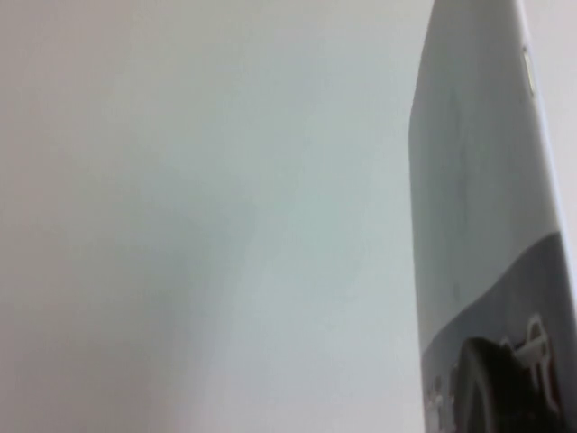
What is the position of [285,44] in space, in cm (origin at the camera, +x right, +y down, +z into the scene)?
(0.3, -13.8, 42.1)

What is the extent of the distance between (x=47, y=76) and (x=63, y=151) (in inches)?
2.50

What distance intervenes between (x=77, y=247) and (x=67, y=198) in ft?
0.124

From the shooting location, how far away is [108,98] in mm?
415

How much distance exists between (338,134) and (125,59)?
0.571 feet

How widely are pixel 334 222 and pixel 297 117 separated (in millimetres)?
85

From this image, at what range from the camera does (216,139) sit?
0.404 meters

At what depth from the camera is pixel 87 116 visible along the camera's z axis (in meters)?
0.412

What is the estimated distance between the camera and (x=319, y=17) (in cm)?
42.6

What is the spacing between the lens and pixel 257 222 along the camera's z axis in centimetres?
38.8

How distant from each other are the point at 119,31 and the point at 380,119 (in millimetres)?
214

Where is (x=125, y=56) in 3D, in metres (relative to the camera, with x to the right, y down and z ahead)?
(-0.120, -0.129, 0.423)

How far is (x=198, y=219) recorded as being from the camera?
0.390 m

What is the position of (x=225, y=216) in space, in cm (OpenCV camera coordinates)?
(-4.0, -0.4, 38.9)

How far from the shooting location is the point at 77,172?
0.403m

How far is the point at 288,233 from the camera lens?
1.266ft

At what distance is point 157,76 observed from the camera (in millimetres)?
418

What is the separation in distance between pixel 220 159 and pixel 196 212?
0.142 feet
